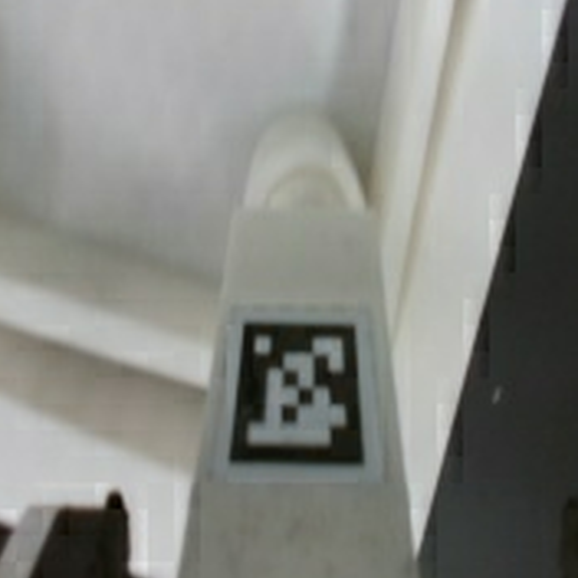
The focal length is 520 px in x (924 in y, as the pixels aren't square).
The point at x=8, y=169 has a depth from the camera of 6.0 inches.
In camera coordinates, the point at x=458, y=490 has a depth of 7.2 inches.
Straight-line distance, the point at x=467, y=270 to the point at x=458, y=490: 2.5 inches.
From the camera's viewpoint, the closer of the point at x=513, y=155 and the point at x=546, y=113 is the point at x=513, y=155.
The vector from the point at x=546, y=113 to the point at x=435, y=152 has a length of 2.1 inches.
